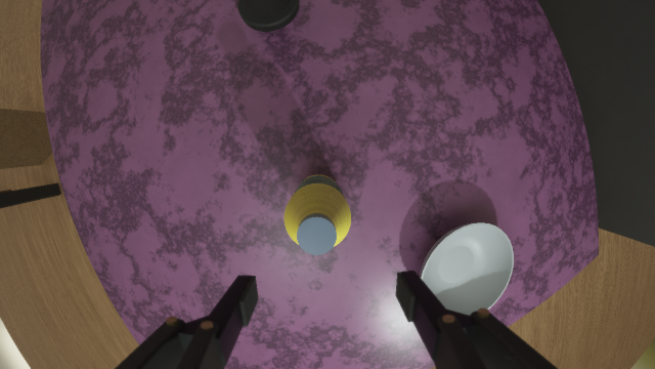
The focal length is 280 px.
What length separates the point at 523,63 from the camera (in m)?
0.364

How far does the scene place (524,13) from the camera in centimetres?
35.2

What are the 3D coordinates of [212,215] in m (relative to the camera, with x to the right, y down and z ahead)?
(-0.170, 0.046, 0.382)

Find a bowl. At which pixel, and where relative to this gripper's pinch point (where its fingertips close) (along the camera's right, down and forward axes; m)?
(469, 267), offset (0.233, 0.083, 0.265)

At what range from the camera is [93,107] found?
0.355 m

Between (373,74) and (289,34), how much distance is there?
134mm

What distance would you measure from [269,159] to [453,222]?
29.1 cm

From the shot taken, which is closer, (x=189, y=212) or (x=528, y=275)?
(x=189, y=212)

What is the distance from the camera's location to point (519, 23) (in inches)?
13.96

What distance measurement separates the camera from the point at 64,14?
1.061 ft

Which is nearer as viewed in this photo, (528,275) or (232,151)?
(232,151)

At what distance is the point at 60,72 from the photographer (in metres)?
0.341

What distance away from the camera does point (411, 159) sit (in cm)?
37.9

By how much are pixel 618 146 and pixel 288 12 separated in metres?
0.741

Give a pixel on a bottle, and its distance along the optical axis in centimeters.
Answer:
[317,226], 20.2 centimeters

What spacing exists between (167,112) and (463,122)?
45.0cm

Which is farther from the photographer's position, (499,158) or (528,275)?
(528,275)

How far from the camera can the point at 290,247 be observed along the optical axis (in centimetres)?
39.0

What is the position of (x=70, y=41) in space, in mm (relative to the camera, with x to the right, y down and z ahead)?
(-532, -295, 334)
